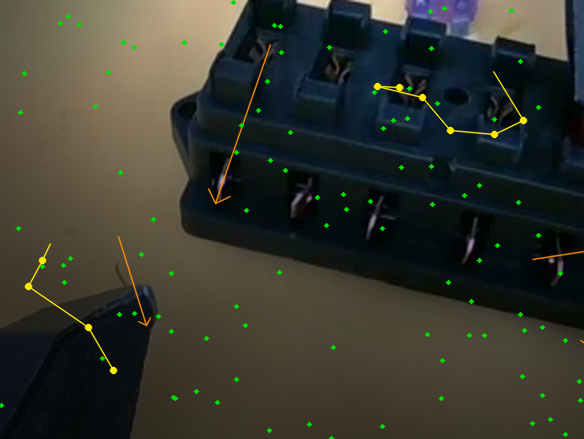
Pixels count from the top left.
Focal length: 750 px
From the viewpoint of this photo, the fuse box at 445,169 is 13.3 cm away.
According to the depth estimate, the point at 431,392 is 13.1 cm from the camera.
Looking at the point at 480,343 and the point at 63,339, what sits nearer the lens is the point at 63,339.
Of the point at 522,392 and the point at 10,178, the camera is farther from the point at 10,178.
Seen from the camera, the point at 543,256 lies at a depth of 13.7 cm.
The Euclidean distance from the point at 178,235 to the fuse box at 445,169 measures 5.6 cm.
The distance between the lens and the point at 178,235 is 15.4 cm.
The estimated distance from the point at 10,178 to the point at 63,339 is 9.5 cm.
